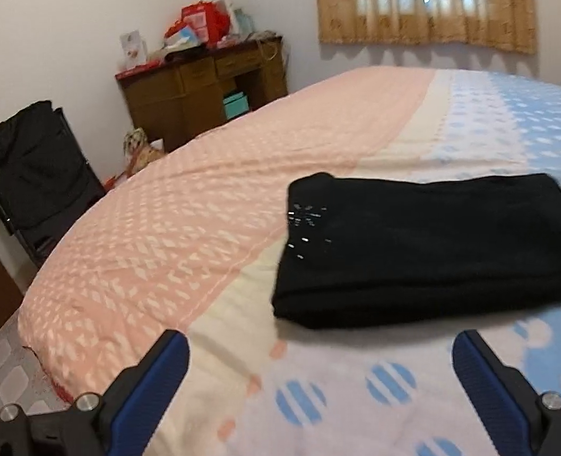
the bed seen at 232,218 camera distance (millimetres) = 325
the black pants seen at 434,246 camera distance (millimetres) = 217
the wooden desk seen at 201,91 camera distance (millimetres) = 1735
